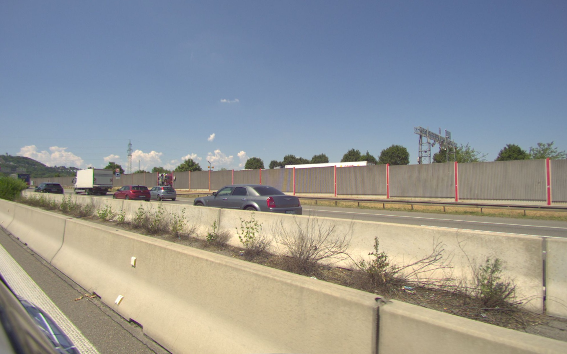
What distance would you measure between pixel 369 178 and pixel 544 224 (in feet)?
58.9

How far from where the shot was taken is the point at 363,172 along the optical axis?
102 feet

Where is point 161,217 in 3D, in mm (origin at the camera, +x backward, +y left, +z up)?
(-8937, 3550, -1223)

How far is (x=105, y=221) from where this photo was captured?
11.1 m

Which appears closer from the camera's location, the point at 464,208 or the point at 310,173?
the point at 464,208

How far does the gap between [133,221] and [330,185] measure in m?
26.0

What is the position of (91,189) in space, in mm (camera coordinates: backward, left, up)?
(-40309, 25625, -1799)

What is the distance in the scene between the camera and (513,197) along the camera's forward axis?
23.0m

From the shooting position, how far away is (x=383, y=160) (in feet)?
257

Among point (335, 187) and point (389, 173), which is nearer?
point (389, 173)

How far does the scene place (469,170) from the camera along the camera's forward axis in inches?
980

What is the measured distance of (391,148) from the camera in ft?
262

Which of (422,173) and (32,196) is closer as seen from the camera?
(32,196)

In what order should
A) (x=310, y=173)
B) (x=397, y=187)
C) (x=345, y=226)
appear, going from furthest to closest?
(x=310, y=173), (x=397, y=187), (x=345, y=226)

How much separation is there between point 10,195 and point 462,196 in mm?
38527

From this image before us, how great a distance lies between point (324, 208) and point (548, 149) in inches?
2054

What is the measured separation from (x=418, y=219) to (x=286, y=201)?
8.87 meters

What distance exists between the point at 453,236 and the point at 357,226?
3158 millimetres

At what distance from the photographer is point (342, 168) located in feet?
108

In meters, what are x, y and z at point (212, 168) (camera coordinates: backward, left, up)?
(-53.98, 12.17, 1.34)

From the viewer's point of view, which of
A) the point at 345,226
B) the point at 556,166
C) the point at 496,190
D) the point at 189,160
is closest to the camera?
the point at 345,226

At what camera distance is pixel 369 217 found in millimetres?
15107

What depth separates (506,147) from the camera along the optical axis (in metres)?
63.4
